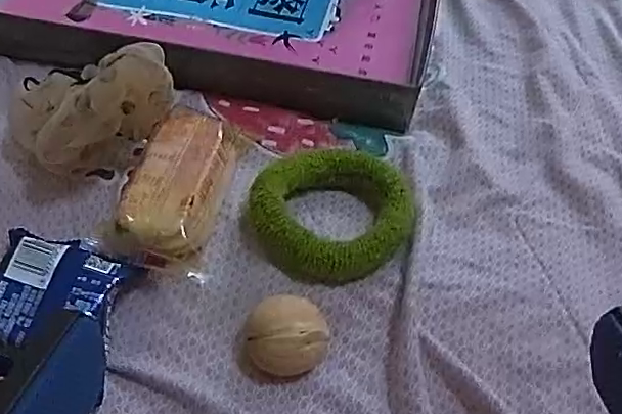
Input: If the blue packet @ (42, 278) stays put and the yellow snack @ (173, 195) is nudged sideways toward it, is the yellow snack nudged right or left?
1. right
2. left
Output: 2. left
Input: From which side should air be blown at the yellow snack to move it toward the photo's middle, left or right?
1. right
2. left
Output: 2. left
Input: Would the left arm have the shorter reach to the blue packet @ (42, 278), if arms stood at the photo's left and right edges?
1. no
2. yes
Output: 2. yes
